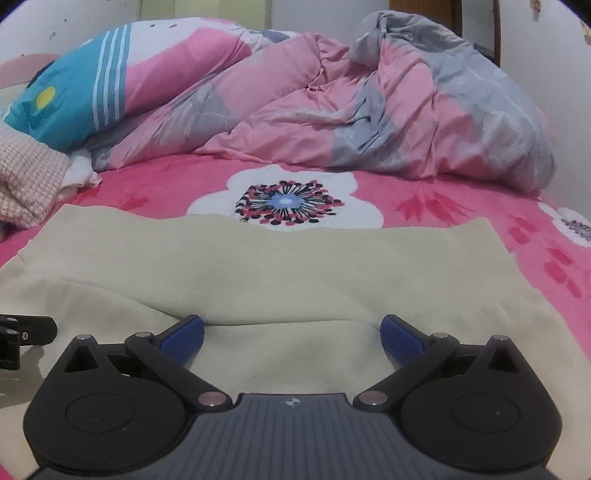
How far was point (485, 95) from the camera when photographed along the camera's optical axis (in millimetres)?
393

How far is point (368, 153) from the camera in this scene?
16.18 inches

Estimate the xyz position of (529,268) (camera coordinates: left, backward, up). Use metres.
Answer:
(-0.264, -0.223, -0.018)

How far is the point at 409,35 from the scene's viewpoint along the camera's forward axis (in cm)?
48.5

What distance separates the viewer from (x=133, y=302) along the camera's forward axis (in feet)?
0.455

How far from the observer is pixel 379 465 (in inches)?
1.46

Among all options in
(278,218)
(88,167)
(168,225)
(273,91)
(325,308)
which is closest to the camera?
(325,308)

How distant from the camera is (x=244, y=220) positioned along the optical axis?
0.298m

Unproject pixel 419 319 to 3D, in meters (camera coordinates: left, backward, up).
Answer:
(-0.073, -0.144, -0.039)

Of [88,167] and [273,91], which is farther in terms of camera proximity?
[273,91]

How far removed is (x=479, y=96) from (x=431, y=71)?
113mm

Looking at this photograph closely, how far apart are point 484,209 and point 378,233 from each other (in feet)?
0.919

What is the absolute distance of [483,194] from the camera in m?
0.403

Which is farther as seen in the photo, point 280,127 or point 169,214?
point 280,127

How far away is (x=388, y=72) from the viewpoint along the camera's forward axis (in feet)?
1.482

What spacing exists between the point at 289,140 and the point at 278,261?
33.4 centimetres

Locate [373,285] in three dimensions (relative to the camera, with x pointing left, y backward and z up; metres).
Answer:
(-0.050, -0.165, -0.020)

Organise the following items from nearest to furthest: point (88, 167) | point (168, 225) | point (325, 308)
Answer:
point (325, 308) → point (168, 225) → point (88, 167)

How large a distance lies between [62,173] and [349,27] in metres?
2.362

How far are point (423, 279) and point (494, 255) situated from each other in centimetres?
7.2

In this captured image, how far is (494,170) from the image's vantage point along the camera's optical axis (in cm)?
40.7

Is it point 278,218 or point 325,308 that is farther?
point 278,218

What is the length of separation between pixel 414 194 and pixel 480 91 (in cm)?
32.9
